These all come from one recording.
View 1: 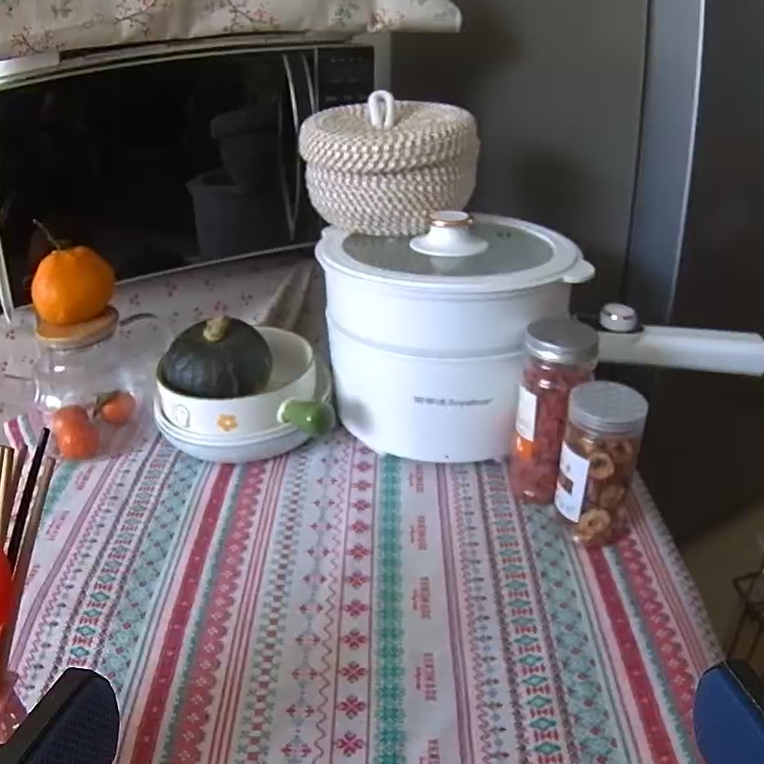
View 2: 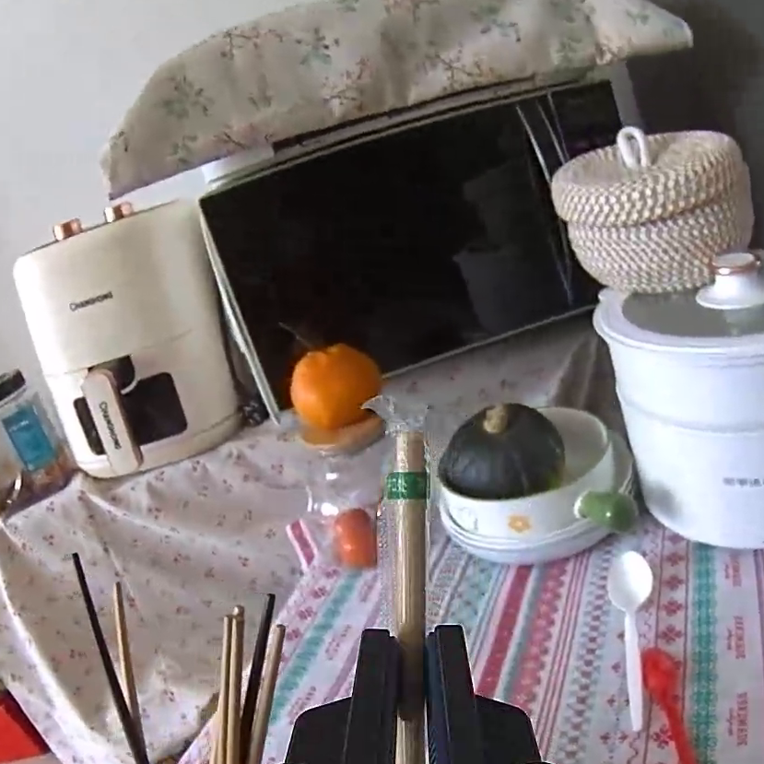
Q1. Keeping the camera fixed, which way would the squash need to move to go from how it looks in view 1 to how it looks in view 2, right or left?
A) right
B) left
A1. A

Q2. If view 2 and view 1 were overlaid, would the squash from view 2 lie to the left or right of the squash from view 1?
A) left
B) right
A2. B

